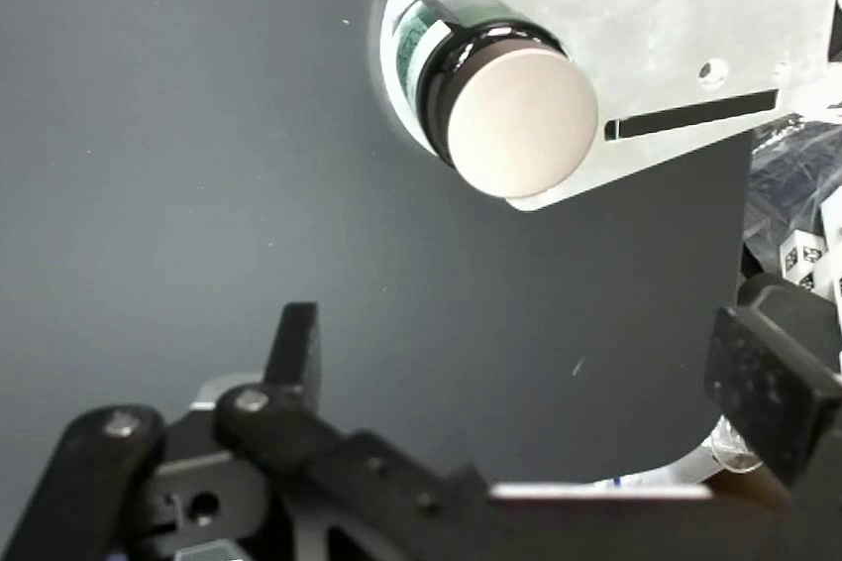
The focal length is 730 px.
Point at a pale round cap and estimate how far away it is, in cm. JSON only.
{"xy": [522, 124], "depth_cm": 25.5}
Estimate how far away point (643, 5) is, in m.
0.360
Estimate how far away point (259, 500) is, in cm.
11.4
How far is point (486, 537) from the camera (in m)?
0.077
